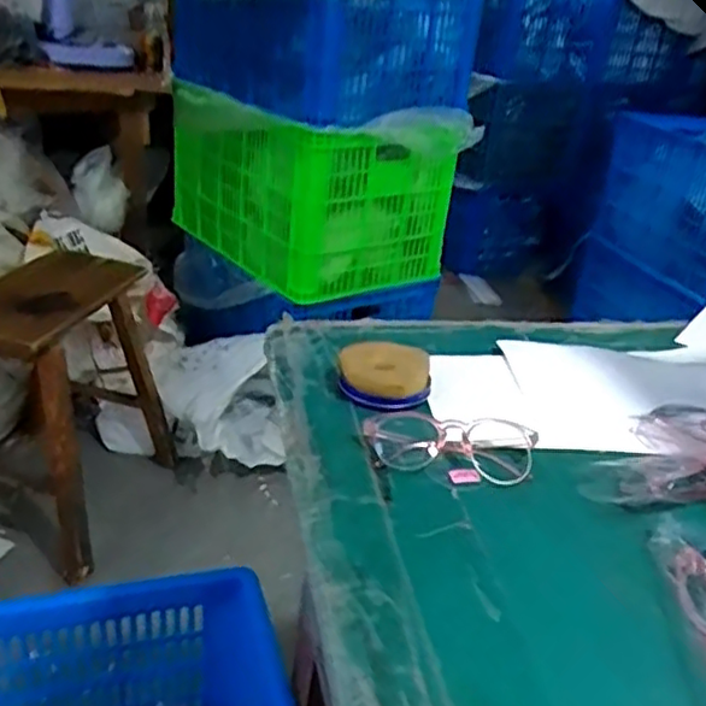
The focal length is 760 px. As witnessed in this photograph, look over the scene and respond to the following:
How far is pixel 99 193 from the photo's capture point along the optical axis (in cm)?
194.1

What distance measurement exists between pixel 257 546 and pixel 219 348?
1.437ft

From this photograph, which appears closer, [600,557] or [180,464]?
[600,557]

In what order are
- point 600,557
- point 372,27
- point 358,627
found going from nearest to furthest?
point 358,627 < point 600,557 < point 372,27

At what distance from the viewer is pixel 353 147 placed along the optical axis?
61.65 inches

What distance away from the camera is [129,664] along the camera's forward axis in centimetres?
96.6

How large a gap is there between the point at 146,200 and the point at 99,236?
0.272 meters

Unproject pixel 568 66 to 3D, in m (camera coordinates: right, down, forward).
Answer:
(0.770, -1.024, 2.703)

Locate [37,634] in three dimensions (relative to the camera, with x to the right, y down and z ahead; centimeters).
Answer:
(-36.9, 32.9, 88.4)

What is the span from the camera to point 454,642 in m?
0.402

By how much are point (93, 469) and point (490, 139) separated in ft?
5.439

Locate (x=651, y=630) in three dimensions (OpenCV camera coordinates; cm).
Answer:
(16.5, 15.4, 41.9)

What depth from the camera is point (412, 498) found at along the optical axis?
19.76 inches

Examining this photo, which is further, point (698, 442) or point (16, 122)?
point (16, 122)

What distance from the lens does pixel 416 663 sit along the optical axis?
385 millimetres

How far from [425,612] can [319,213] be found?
128.8 cm

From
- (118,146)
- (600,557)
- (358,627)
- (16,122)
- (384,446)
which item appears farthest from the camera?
(118,146)

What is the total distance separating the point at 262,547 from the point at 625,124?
1.545 meters

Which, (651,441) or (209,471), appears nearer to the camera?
(651,441)

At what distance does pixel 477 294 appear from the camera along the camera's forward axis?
264.4 cm

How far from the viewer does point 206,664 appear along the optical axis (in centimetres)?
98.7

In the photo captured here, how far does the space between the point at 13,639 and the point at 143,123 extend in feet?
4.600

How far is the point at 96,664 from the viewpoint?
0.948 meters
